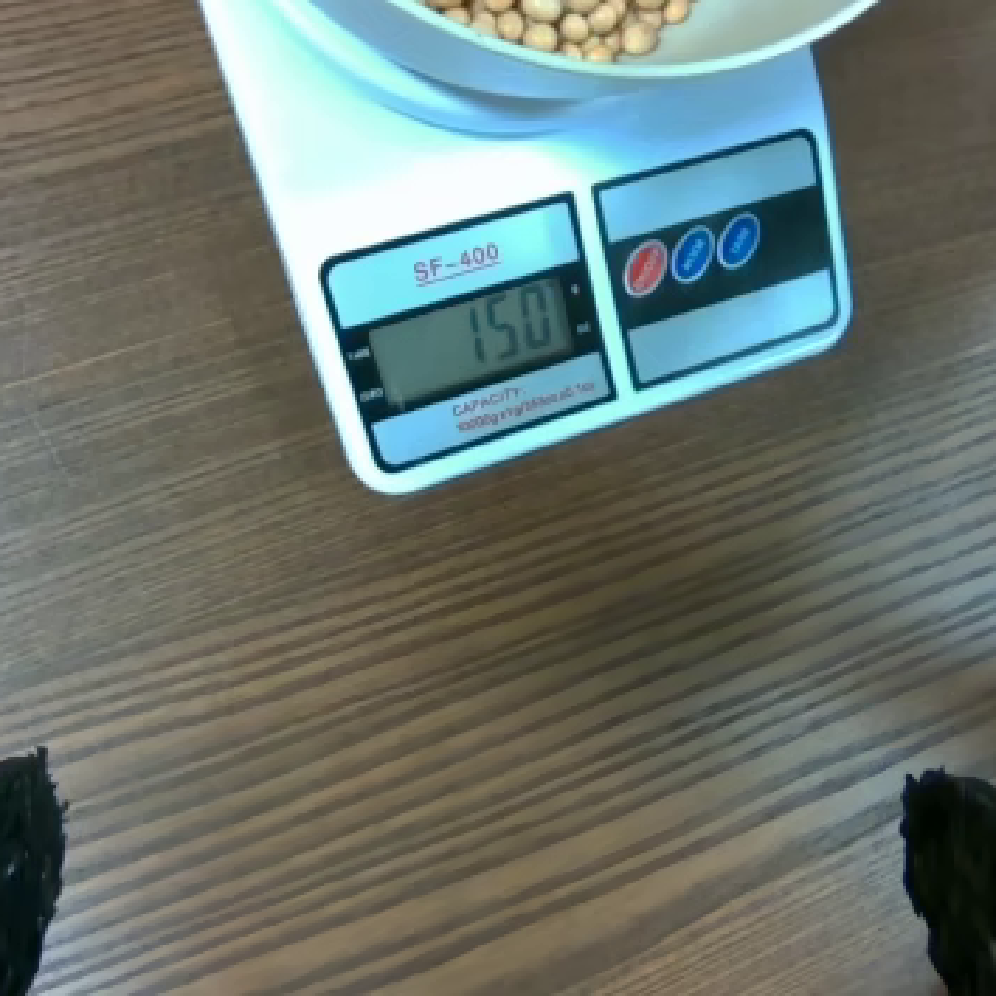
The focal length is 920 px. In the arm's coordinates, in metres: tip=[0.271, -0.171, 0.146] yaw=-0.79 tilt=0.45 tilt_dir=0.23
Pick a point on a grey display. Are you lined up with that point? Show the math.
Grey display: at (476, 339)
Spot straight below the gripper: (357, 570)
Gap right in the image ≈ 0.029 m
Gap up in the image ≈ 0.062 m
Image right, in the arm's axes = (cos(yaw), sin(yaw)) = (cos(-0.79), sin(-0.79)) = (0.704, -0.710)
Image up, in the arm's axes = (-sin(yaw), cos(yaw)) = (0.710, 0.704)
Move = gap right × image right + gap up × image up = 0.029 × (0.704, -0.710) + 0.062 × (0.710, 0.704) = (0.064, 0.023) m
Target = tip + move = (0.271, -0.171) + (0.064, 0.023) = (0.335, -0.148) m
Length of the move = √(0.064² + 0.023²) = 0.068 m
Lined up (within 0.02 m)? 0.068 ≥ 0.02, so no
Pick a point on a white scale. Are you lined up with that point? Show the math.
White scale: at (564, 274)
Spot straight below the gripper: (357, 570)
Gap right in the image ≈ 0.051 m
Gap up in the image ≈ 0.079 m
Image right, in the arm's axes = (cos(yaw), sin(yaw)) = (cos(-0.79), sin(-0.79)) = (0.704, -0.710)
Image up, in the arm's axes = (-sin(yaw), cos(yaw)) = (0.710, 0.704)
Move = gap right × image right + gap up × image up = 0.051 × (0.704, -0.710) + 0.079 × (0.710, 0.704) = (0.092, 0.019) m
Target = tip + move = (0.271, -0.171) + (0.092, 0.019) = (0.363, -0.152) m
Length of the move = √(0.092² + 0.019²) = 0.094 m
Lined up (within 0.02 m)? 0.094 ≥ 0.02, so no
